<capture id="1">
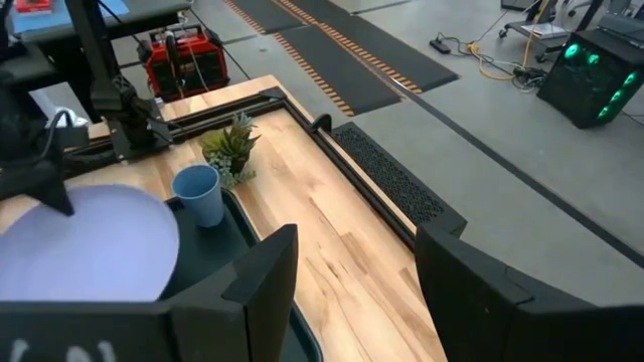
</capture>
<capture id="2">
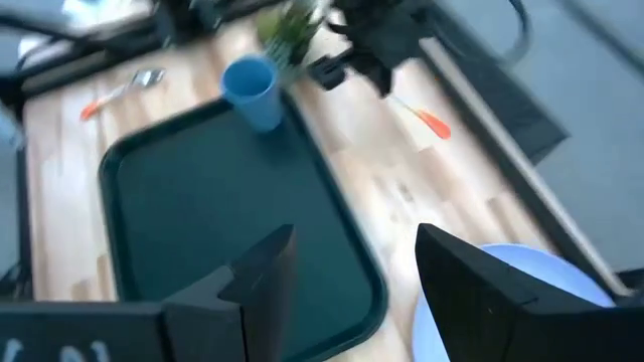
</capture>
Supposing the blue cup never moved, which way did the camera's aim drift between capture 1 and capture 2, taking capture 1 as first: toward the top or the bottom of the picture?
the bottom
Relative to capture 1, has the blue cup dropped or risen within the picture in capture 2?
risen
